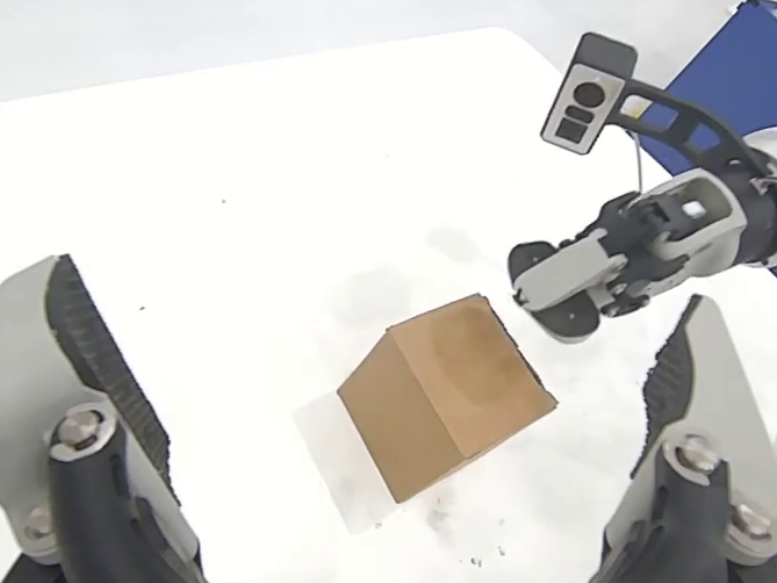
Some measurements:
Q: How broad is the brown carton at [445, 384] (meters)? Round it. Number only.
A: 0.11
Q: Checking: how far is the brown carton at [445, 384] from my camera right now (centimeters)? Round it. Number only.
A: 30
